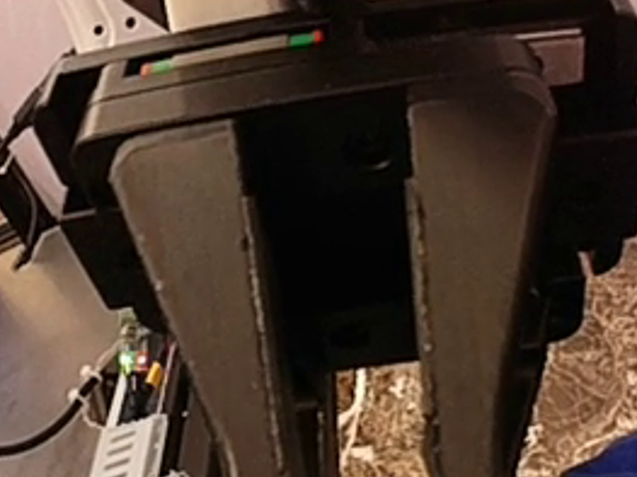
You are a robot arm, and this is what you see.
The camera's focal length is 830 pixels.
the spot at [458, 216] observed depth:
10.4 centimeters.
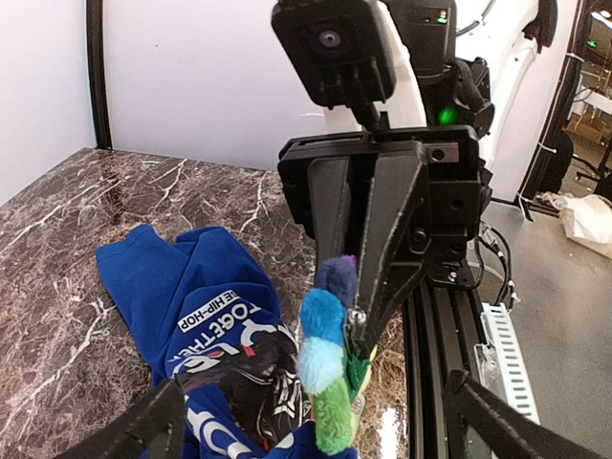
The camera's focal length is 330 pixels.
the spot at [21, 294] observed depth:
30.5 centimeters.
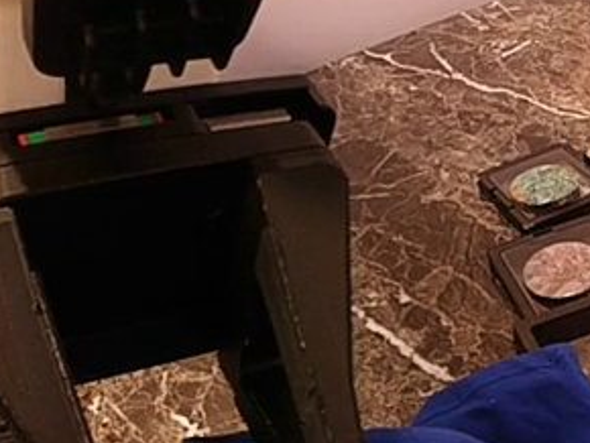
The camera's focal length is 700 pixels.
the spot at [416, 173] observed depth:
48.1 centimeters.
